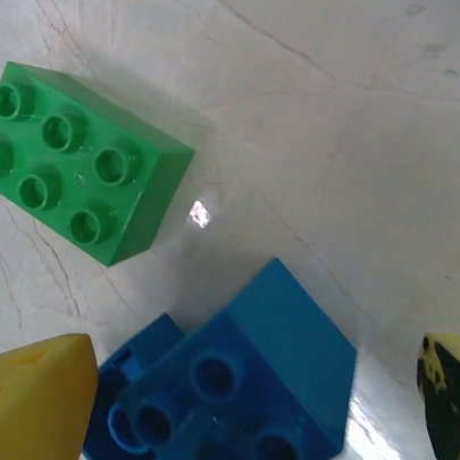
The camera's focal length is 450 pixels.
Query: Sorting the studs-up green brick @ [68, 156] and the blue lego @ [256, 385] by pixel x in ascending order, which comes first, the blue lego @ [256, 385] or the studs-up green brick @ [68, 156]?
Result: The studs-up green brick
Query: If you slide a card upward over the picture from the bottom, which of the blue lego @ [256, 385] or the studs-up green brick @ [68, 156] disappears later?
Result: The studs-up green brick
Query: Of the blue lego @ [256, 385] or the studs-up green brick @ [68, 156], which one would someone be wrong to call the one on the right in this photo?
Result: The studs-up green brick
